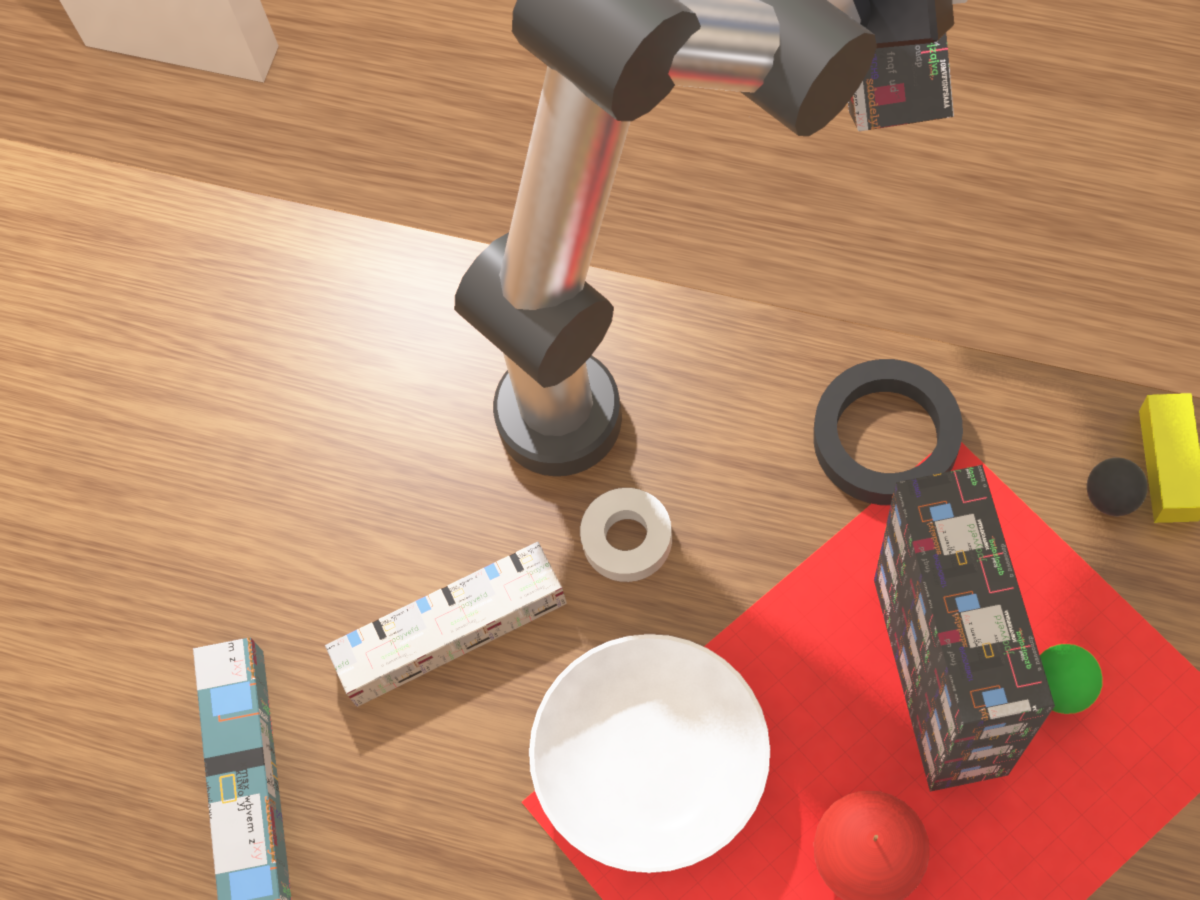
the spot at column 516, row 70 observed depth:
2.29 m.
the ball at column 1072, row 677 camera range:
1.21 m.
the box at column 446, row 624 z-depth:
1.27 m.
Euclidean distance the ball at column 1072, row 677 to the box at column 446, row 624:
0.44 m.
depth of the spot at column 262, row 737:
1.25 m.
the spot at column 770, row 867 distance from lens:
1.22 m.
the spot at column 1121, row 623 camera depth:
1.27 m.
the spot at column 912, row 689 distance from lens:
1.22 m.
